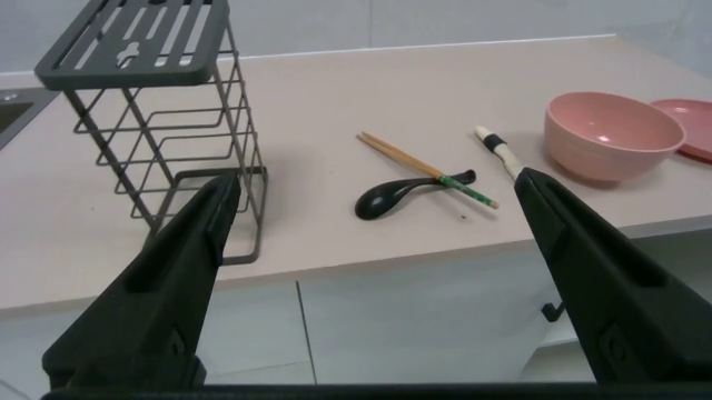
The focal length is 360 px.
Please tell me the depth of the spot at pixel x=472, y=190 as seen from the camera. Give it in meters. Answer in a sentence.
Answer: Looking through the camera, the spot at pixel x=472, y=190 is about 0.411 m away.
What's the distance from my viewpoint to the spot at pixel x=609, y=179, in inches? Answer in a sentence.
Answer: Measured from the camera, the spot at pixel x=609, y=179 is 17.0 in away.
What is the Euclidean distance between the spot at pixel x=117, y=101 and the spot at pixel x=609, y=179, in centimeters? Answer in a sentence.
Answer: The spot at pixel x=609, y=179 lies at a distance from the spot at pixel x=117, y=101 of about 76.2 cm.
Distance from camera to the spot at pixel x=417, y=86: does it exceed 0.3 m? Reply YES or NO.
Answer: YES
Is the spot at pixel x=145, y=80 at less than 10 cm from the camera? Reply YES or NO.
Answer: NO
